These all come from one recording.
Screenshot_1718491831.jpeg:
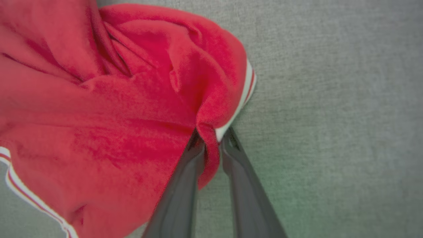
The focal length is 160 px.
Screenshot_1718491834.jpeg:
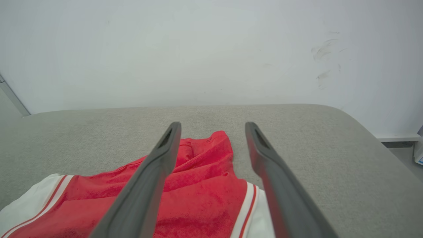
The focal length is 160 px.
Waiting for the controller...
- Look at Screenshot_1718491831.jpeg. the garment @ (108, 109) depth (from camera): 11 centimeters
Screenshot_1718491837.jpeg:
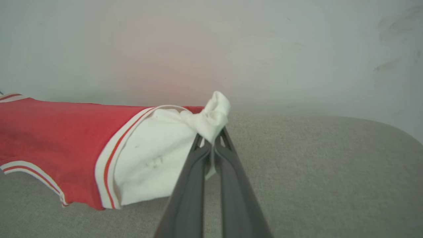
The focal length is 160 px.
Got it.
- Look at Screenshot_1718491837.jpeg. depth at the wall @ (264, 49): 37 centimeters
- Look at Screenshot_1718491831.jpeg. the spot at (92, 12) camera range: 10 centimeters
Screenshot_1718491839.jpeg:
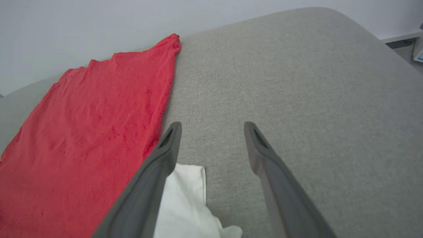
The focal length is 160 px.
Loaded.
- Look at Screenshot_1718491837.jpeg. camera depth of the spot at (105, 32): 38 centimeters
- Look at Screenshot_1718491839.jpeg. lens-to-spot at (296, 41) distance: 28 centimeters
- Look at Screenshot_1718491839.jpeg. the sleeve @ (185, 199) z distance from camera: 17 centimeters
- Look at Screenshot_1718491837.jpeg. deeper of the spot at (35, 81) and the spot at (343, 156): the spot at (35, 81)
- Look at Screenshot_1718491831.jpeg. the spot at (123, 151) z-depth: 11 centimeters
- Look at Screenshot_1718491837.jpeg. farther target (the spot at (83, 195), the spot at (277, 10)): the spot at (277, 10)
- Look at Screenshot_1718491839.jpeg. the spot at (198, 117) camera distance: 22 centimeters
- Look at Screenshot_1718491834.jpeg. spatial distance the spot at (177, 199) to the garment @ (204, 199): 4 centimeters
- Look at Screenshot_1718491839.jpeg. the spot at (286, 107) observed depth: 21 centimeters
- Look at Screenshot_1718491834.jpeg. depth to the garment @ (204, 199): 18 centimeters
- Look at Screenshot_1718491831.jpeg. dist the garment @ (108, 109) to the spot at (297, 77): 12 centimeters
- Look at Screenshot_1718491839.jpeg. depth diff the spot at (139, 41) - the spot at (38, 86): 13 centimeters
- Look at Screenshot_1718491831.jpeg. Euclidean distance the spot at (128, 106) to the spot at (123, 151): 3 centimeters
